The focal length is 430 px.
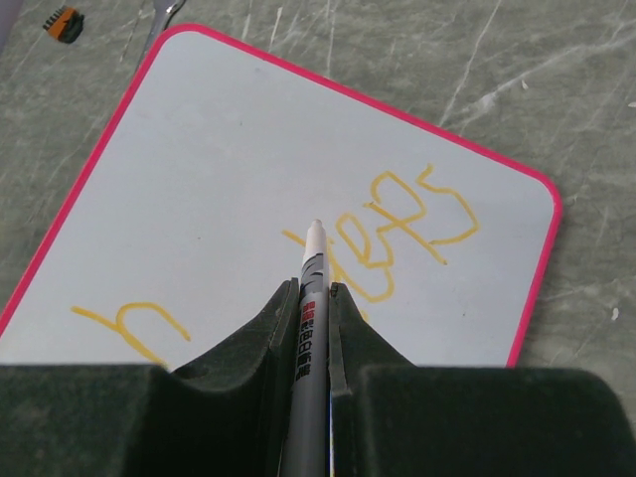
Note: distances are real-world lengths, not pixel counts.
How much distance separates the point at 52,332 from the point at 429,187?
248 millimetres

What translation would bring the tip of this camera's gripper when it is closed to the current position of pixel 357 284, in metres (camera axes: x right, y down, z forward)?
(0.026, 0.011, 0.123)

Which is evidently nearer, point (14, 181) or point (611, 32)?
point (611, 32)

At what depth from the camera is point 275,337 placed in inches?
3.74

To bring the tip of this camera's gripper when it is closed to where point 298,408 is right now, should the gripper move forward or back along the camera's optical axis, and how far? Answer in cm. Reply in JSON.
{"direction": "back", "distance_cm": 5.5}

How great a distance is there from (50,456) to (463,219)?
0.919 feet

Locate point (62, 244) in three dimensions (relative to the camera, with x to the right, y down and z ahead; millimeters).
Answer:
(-154, 4, 263)

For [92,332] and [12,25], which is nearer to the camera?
[92,332]

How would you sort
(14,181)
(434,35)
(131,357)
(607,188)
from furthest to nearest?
(14,181) → (434,35) → (607,188) → (131,357)

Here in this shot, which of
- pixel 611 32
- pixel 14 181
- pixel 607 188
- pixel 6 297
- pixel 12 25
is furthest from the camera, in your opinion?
pixel 12 25

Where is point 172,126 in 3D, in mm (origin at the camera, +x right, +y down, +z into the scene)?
(-94, -72, 280)

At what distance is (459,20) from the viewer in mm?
377

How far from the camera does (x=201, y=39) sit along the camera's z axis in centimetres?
29.2

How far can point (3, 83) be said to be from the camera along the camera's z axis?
656mm

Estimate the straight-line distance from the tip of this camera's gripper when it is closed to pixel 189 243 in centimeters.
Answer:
14.3

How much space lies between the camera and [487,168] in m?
0.29

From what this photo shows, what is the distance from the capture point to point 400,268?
0.905 feet

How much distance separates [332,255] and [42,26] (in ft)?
2.17

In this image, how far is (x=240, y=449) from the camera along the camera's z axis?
0.192 feet

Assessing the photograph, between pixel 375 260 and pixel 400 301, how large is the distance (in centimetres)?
3.0

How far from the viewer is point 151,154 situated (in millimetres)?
276

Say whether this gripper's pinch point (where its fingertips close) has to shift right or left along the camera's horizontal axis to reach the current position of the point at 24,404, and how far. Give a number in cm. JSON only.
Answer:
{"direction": "left", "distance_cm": 2.1}

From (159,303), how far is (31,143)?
1.536 ft

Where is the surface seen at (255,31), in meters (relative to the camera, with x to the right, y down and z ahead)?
(-0.068, -0.228, 0.474)

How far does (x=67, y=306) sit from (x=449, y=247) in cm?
23.8

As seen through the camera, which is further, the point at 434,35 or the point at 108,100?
the point at 108,100

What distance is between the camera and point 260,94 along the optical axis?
0.946ft
